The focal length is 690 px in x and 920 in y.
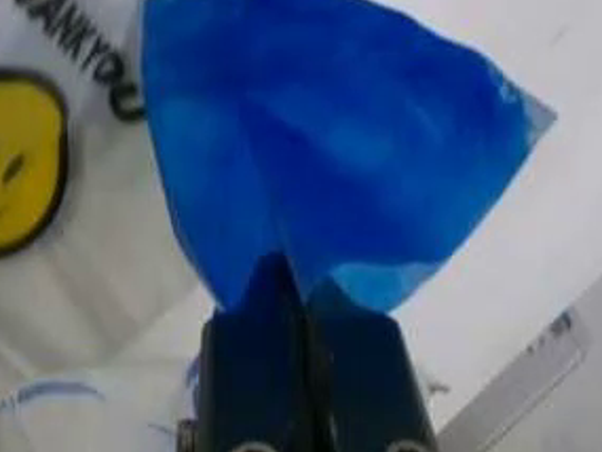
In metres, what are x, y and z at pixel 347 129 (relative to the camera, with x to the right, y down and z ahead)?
(0.008, -0.013, 0.126)

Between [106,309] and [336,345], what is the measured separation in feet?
1.095

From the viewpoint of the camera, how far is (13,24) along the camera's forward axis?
0.897 feet

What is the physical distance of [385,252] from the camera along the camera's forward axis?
0.130 m

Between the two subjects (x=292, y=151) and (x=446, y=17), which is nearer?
(x=292, y=151)

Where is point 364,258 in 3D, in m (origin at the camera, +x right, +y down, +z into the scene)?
(0.012, 0.005, 0.130)

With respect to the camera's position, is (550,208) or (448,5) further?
(550,208)

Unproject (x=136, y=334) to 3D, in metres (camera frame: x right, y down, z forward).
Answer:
(-0.105, 0.053, 0.429)

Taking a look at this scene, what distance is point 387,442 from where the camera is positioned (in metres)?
0.095

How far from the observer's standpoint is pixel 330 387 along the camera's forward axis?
0.102 meters

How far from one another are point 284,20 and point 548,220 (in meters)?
0.518

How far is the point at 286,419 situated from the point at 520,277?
1.830 feet

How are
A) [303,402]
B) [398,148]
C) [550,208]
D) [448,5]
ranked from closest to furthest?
[303,402]
[398,148]
[448,5]
[550,208]

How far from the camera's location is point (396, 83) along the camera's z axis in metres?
0.123

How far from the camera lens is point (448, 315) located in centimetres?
60.6

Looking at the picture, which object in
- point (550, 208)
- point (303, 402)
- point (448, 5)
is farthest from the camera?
point (550, 208)

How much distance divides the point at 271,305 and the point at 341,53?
3.5 cm

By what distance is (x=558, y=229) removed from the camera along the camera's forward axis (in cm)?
60.9

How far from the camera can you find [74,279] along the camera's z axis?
40.3cm

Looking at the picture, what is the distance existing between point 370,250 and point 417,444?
42mm

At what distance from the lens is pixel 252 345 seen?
110 mm

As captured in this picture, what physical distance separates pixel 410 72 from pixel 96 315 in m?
0.334
